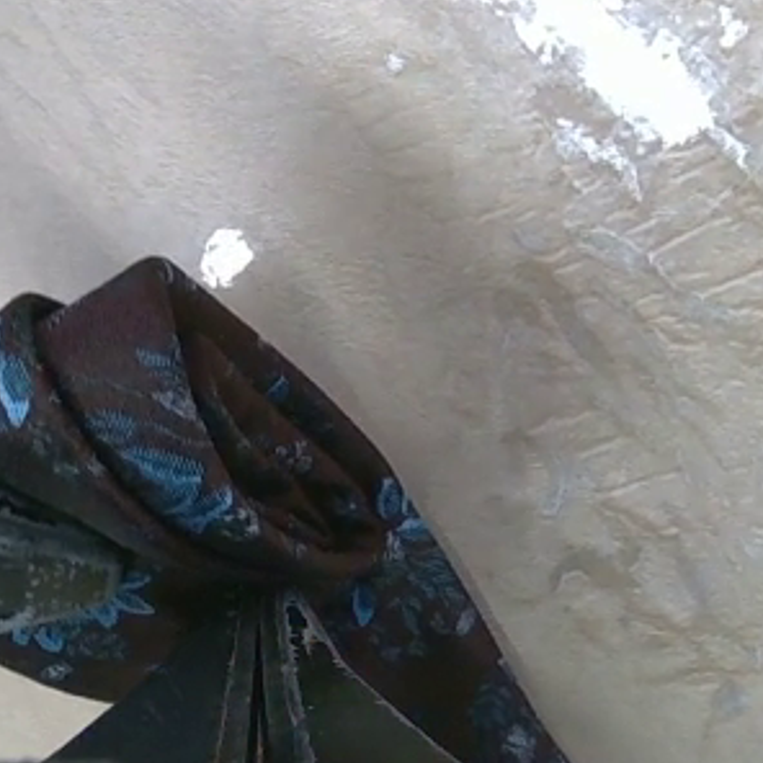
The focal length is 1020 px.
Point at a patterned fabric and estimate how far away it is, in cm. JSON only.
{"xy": [135, 408], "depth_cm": 10.3}
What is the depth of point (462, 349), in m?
0.163
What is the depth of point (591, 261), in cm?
15.3
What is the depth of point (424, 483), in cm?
16.9
